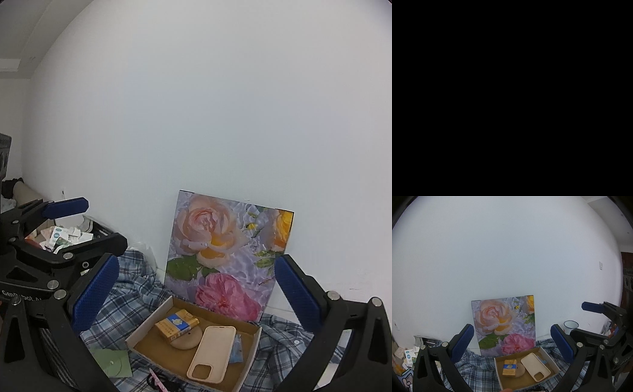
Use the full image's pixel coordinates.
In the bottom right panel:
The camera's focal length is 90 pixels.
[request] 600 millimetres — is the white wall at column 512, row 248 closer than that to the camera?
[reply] yep
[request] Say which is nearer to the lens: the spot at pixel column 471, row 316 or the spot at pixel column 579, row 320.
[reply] the spot at pixel column 471, row 316
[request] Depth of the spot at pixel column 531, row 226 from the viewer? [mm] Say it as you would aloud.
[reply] three hundred ninety-one millimetres
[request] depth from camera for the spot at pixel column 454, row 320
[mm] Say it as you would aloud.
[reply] three hundred ninety-five millimetres
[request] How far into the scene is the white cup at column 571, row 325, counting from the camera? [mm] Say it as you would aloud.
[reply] four hundred ninety-nine millimetres
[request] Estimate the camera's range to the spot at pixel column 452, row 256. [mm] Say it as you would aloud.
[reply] three hundred thirty-four millimetres
